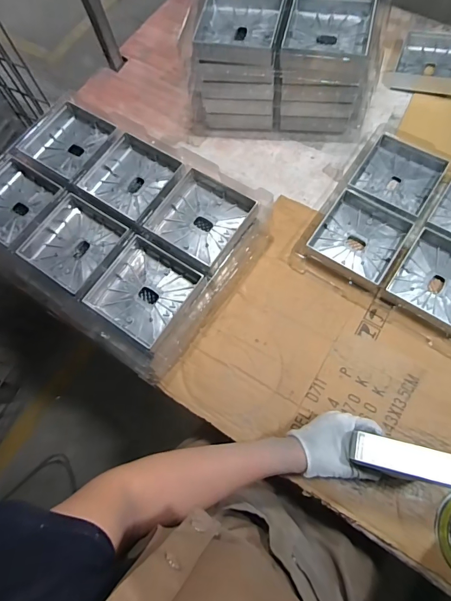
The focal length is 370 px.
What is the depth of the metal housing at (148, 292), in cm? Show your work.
Edges: (167, 254), (115, 326)
Real span ≈ 13.6 cm
Span in the image = √((167 − 115)² + (326 − 254)²) = 89 px
Distance = focal length × real span ÷ span in the image = 370 × 13.6 ÷ 89 = 56.5 cm
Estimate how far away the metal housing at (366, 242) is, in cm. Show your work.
Edges: (327, 216), (394, 254)
Real span ≈ 13.6 cm
Span in the image = √((394 − 327)² + (254 − 216)²) = 77 px
Distance = focal length × real span ÷ span in the image = 370 × 13.6 ÷ 77 = 65.4 cm
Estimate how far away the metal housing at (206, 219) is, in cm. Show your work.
Edges: (234, 191), (183, 257)
Real span ≈ 13.5 cm
Span in the image = √((234 − 183)² + (257 − 191)²) = 83 px
Distance = focal length × real span ÷ span in the image = 370 × 13.5 ÷ 83 = 60.2 cm
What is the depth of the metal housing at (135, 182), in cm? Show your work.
Edges: (152, 147), (106, 203)
Real span ≈ 12.5 cm
Span in the image = √((152 − 106)² + (203 − 147)²) = 72 px
Distance = focal length × real span ÷ span in the image = 370 × 12.5 ÷ 72 = 64.2 cm
